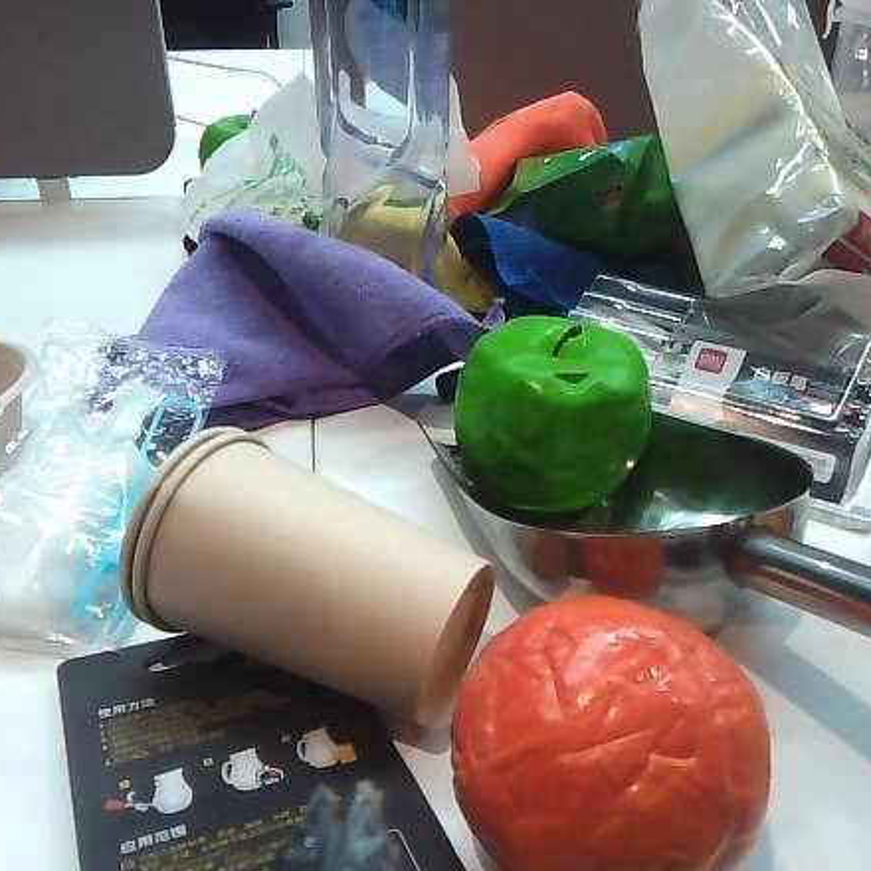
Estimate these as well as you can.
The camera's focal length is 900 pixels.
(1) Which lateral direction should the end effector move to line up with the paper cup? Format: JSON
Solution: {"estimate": "left"}
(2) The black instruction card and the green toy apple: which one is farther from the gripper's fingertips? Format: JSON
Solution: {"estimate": "green toy apple"}
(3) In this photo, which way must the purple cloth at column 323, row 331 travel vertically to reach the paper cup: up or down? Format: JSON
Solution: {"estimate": "down"}
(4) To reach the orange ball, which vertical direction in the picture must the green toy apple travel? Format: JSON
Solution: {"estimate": "down"}
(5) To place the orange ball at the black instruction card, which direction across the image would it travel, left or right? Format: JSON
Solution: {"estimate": "left"}
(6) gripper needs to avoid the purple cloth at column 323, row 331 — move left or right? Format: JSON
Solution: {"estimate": "right"}
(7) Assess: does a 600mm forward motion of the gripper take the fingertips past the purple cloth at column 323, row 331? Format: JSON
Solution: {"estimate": true}
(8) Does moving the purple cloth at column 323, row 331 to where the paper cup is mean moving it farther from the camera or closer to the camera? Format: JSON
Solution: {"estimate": "closer"}
